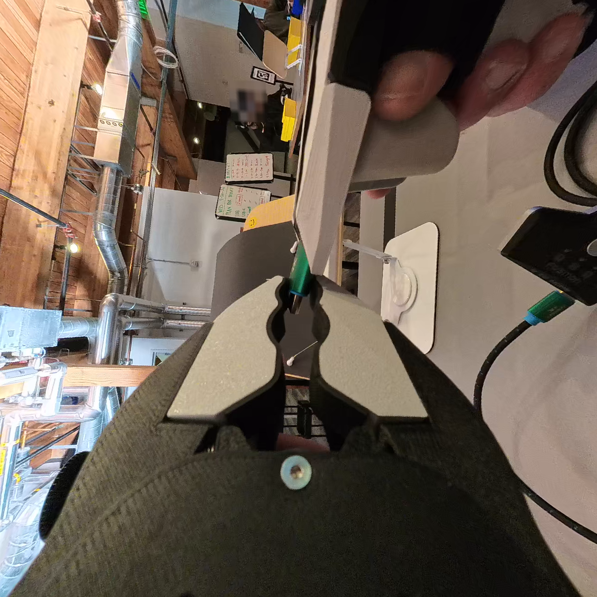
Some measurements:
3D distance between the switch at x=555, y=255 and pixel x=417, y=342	1 foot
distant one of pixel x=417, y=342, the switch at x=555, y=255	pixel x=417, y=342
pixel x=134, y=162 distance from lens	13 feet
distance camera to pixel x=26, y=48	8 feet
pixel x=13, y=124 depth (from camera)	8 feet
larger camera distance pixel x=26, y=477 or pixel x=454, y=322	pixel x=26, y=477
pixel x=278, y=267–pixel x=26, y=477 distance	12 feet
